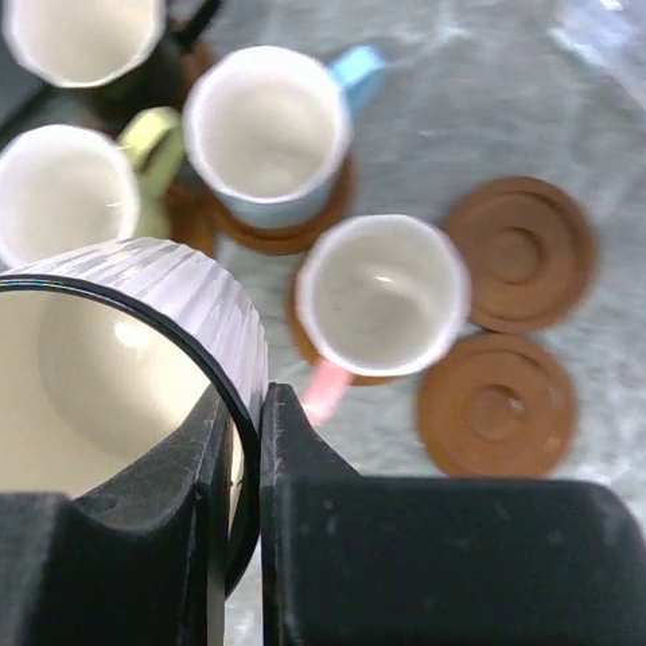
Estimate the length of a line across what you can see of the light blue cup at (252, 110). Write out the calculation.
Real span ≈ 8.6 cm
Edge pixels: (195, 84), (346, 152)
Span in pixels = √((346 − 195)² + (152 − 84)²) = 166 px
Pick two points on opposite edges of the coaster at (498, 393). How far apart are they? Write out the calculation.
Real span ≈ 10.8 cm
Edge pixels: (417, 405), (576, 405)
Span in pixels = 576 − 417 = 159 px
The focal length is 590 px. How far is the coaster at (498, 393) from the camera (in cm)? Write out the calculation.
Distance from the camera = focal length × real span / span in pixels = 590 × 10.8 / 159 = 40.1 cm
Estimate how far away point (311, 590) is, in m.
0.030
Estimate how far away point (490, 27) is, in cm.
41.8
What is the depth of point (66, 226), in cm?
32.9
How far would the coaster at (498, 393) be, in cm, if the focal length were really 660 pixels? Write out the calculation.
Distance from the camera = focal length × real span / span in pixels = 660 × 10.8 / 159 = 44.8 cm
